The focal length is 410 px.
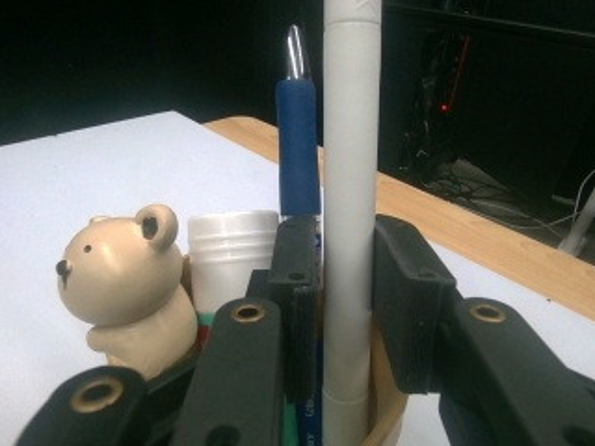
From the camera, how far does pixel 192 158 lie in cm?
35.6

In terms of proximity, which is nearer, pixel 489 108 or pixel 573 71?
pixel 573 71

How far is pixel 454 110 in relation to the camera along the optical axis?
1847 mm

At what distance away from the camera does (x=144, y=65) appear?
3.404ft

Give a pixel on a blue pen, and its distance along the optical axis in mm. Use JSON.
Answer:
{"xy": [298, 147], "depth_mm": 105}

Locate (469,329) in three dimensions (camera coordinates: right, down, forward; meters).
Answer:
(0.026, 0.016, 0.061)

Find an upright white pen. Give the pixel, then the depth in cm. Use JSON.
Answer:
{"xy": [350, 186], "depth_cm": 8.4}

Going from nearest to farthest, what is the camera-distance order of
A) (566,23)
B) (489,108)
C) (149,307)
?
1. (149,307)
2. (566,23)
3. (489,108)

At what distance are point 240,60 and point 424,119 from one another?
0.878 m

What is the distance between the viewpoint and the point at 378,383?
8.8 cm

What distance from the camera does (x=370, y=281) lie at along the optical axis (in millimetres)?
88

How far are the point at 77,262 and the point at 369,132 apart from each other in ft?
0.216

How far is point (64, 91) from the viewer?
923 mm

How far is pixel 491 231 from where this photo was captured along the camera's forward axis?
1.073 feet

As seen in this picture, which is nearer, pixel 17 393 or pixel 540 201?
pixel 17 393

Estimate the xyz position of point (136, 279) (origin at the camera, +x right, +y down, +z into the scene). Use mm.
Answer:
(-33, 12, 84)

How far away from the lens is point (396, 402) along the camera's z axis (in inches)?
2.96

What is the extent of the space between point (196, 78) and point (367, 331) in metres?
1.191

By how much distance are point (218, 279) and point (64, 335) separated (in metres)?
0.130
